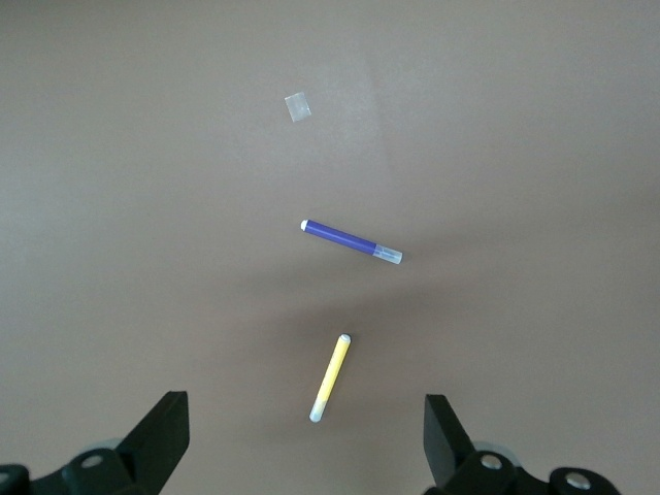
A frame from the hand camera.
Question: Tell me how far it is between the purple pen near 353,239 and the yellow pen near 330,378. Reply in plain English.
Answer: approx 0.190 m

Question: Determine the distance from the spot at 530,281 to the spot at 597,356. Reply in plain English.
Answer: 0.140 m or so.

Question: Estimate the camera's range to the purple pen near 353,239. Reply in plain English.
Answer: Around 0.504 m.

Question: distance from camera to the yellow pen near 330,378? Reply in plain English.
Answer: 0.535 m, roughly.

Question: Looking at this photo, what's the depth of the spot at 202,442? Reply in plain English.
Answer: Its depth is about 0.575 m.

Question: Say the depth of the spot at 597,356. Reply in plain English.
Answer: The camera is 0.521 m from the spot at 597,356.

